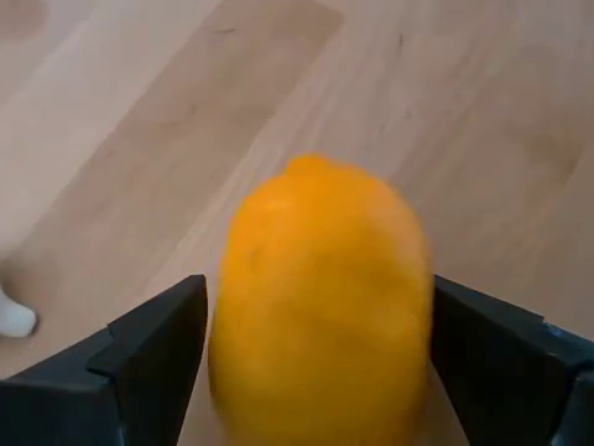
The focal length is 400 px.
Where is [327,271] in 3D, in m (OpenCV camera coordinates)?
(0.006, 0.010, 0.081)

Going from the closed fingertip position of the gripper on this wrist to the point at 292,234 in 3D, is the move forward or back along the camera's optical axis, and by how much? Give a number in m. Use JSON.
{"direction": "back", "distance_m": 0.027}

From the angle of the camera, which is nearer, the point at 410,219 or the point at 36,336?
the point at 410,219

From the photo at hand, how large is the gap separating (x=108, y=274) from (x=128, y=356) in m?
0.07

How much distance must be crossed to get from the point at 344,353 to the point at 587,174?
104 mm

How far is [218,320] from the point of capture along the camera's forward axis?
0.09 metres

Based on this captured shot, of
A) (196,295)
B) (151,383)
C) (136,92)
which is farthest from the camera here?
(136,92)

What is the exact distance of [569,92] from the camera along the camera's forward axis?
5.51 inches

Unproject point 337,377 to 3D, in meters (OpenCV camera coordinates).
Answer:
(0.008, 0.030, 0.079)

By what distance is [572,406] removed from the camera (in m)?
0.06

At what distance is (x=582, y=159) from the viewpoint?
13.2 cm

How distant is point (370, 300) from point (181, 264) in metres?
0.07

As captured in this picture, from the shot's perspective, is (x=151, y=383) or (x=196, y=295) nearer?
(x=151, y=383)

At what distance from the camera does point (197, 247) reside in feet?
0.42

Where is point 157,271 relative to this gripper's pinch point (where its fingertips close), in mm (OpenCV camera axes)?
(-47, -5, 15)

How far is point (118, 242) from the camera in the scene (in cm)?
12.8

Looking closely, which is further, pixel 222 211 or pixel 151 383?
pixel 222 211

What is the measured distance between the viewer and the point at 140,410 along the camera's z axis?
0.07 metres

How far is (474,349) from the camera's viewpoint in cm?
8.2

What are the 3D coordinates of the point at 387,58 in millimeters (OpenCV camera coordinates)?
(32, -59, 147)

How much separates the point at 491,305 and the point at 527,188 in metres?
0.06

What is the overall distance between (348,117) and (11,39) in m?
0.14

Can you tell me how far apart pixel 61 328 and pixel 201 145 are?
7.5cm

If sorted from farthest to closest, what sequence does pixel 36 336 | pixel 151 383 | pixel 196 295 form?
pixel 36 336, pixel 196 295, pixel 151 383

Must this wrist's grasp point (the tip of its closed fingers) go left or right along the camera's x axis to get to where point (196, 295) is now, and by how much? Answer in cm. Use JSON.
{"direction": "left", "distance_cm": 2.6}

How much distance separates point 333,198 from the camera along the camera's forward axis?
0.285 feet

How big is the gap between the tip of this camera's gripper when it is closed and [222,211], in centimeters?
4.2
